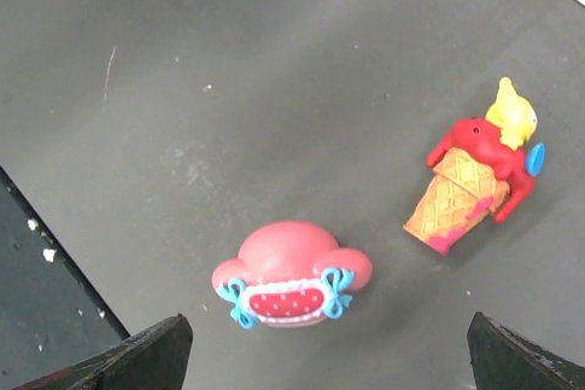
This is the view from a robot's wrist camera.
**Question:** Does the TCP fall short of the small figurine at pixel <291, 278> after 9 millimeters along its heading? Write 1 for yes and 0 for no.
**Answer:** 1

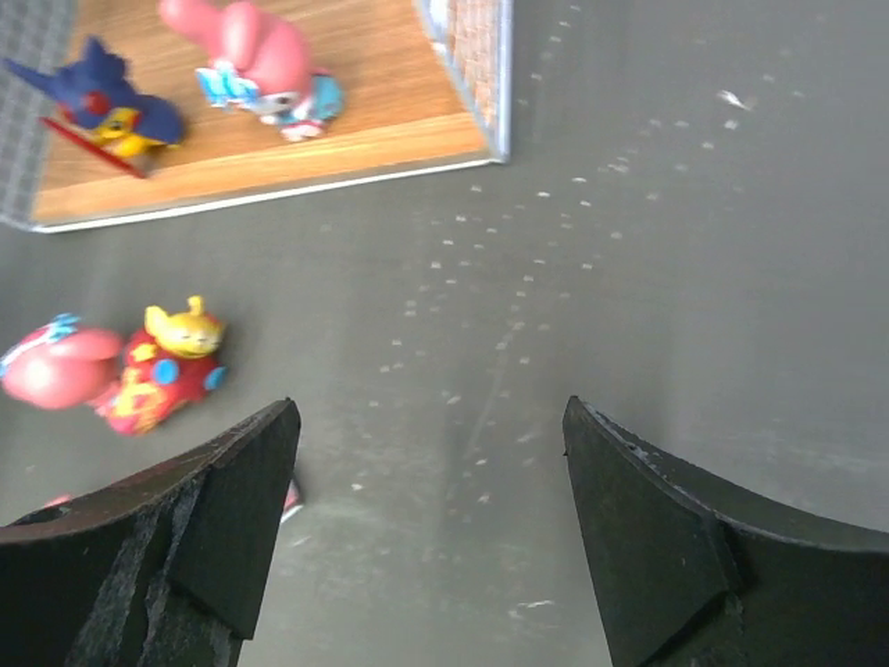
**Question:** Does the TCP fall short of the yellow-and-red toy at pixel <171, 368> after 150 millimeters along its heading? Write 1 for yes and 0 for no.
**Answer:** 0

